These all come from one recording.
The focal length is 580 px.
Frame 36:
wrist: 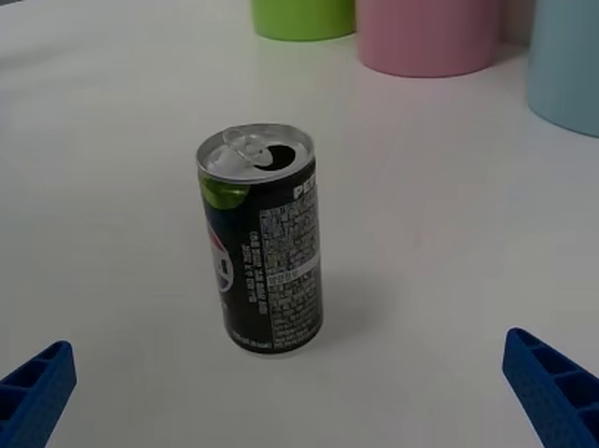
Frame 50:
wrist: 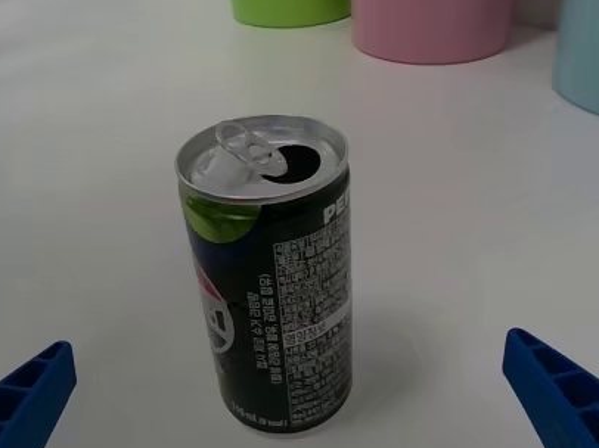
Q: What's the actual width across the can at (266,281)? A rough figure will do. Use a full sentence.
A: From the image, the width of the can at (266,281) is estimated at 5 cm.
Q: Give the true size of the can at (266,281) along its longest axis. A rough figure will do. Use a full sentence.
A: The overall length of the can at (266,281) works out to 11 cm.
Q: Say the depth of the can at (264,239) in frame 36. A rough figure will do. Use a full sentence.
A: Seen from the camera, the can at (264,239) in frame 36 lies at a depth of 25 cm.
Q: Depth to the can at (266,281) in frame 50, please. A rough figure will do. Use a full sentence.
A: The depth at the can at (266,281) in frame 50 is 17 cm.
